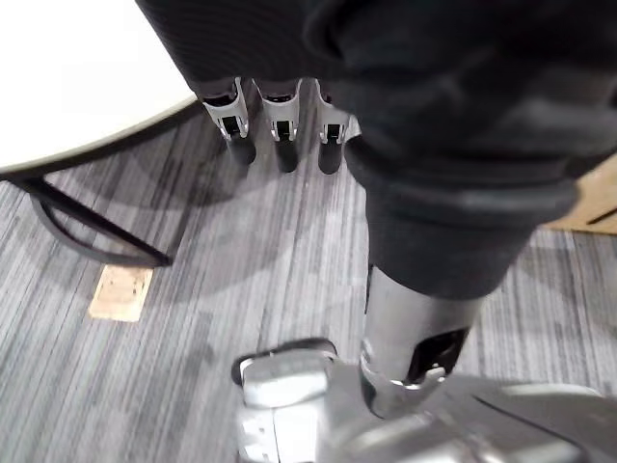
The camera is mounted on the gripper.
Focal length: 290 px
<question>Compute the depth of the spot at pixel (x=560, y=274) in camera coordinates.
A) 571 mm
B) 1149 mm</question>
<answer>A)</answer>
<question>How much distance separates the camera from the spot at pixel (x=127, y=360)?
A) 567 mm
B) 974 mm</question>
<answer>A)</answer>
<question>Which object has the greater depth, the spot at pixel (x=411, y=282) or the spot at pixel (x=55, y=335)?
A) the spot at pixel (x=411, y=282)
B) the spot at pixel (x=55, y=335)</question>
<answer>B)</answer>
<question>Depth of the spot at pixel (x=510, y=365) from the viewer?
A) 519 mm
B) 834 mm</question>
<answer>A)</answer>
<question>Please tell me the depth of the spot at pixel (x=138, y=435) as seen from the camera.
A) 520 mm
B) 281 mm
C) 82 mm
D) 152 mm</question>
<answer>A)</answer>
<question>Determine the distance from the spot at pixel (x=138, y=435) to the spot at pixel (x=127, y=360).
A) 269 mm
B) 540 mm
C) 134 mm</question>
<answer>C)</answer>
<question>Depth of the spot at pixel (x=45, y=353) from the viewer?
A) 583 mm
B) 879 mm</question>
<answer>A)</answer>
